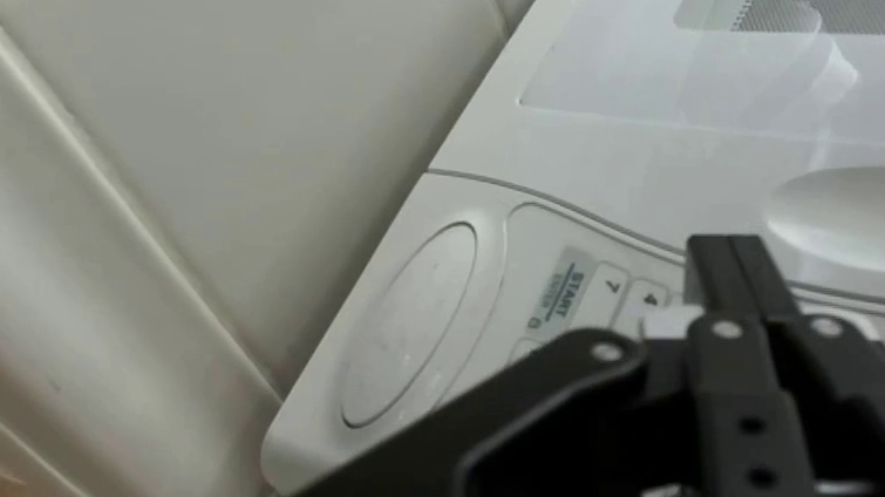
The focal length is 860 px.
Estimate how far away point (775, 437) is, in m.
0.094
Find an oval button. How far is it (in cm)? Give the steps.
Pixel: (406, 321)
Opposite edges: (343, 417), (470, 227)
Span in the image = sqrt((470 - 343)^2 + (417 - 227)^2) = 229 px
Real span: about 6.3 cm
Distance from the camera = focal length * real span / span in the image = 860 * 6.3 / 229 = 23.7 cm
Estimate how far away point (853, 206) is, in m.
0.211
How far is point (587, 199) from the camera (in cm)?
24.2
